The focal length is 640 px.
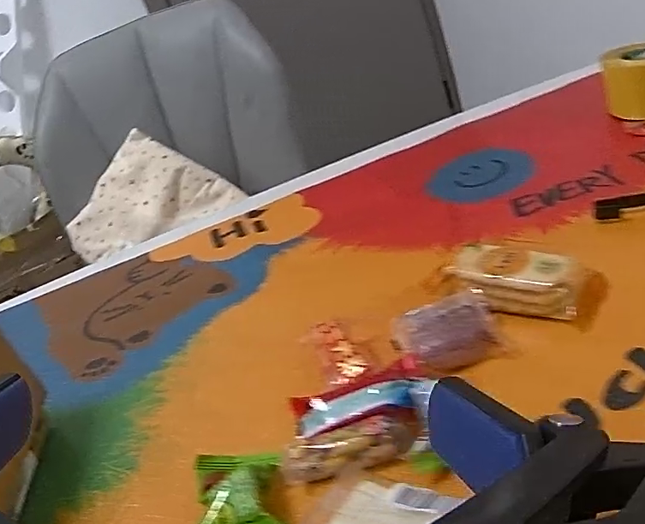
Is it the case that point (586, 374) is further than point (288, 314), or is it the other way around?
point (288, 314)

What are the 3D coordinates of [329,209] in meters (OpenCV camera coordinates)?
(0.006, -0.046, 0.558)

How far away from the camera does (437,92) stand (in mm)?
2114

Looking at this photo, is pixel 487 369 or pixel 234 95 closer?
pixel 487 369

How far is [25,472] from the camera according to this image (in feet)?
1.109

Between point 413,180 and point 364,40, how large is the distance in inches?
61.40

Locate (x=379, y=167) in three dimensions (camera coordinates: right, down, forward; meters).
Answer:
(0.054, -0.088, 0.599)

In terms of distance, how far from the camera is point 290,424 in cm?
34.8

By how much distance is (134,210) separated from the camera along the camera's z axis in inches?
41.03

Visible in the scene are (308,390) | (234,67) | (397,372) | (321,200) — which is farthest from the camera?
(234,67)

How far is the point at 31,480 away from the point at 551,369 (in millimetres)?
315

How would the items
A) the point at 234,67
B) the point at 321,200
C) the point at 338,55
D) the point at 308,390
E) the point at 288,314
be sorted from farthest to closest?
the point at 338,55, the point at 234,67, the point at 321,200, the point at 288,314, the point at 308,390

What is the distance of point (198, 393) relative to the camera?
39.5 cm

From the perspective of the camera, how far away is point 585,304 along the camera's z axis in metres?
0.354

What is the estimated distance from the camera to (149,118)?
1095 millimetres

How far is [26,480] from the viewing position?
1.108 feet

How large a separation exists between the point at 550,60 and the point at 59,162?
1.119 metres

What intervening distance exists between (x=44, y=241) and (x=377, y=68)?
117.7 cm

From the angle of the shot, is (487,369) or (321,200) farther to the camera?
(321,200)

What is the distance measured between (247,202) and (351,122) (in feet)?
5.036

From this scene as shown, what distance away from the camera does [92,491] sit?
0.340m

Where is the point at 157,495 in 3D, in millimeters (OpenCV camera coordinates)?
(-87, 128, 326)

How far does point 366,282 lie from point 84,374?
216 millimetres
